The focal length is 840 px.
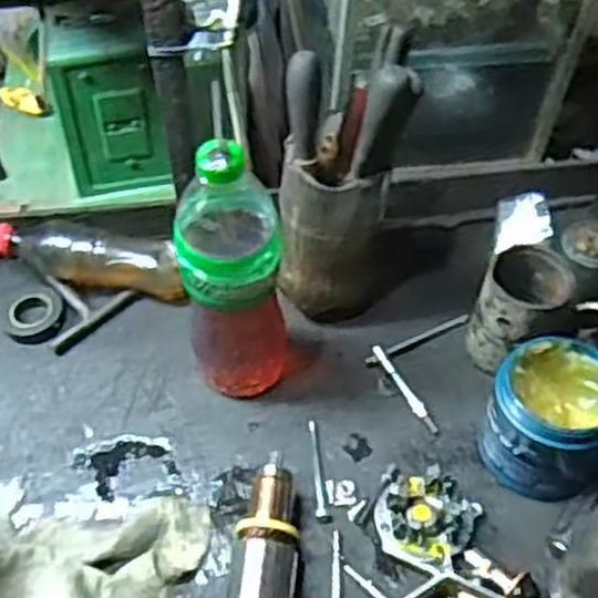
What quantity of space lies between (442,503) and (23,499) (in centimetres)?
34.0

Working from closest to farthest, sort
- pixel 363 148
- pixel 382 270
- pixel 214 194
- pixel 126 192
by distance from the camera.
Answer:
pixel 214 194 → pixel 363 148 → pixel 382 270 → pixel 126 192

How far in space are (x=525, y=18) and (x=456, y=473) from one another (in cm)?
42.2

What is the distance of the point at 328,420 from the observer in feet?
2.407

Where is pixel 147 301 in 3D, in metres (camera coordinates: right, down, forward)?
(-0.146, 0.003, 0.803)

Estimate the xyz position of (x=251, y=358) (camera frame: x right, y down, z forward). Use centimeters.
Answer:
(-3.9, 4.9, 69.9)

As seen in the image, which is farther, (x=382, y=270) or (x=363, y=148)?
(x=382, y=270)

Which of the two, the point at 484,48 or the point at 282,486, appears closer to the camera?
the point at 282,486

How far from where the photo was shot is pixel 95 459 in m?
0.716

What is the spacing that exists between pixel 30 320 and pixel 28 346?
1.00 inches

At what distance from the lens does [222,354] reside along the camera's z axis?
697mm

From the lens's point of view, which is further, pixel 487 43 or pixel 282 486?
pixel 487 43

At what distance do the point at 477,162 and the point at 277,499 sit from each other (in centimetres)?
45.2

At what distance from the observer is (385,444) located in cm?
72.5

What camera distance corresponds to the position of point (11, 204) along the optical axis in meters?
0.948

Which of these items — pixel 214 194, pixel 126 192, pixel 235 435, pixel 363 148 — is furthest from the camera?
pixel 126 192

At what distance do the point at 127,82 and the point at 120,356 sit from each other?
28.9 centimetres

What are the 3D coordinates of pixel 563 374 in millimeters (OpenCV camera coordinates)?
(209, 60, 691)

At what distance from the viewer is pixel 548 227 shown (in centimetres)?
82.5

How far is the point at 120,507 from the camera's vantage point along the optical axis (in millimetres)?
689

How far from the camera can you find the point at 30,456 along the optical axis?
2.351 feet

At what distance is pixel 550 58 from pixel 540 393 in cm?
32.9

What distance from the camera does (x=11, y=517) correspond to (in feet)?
2.225
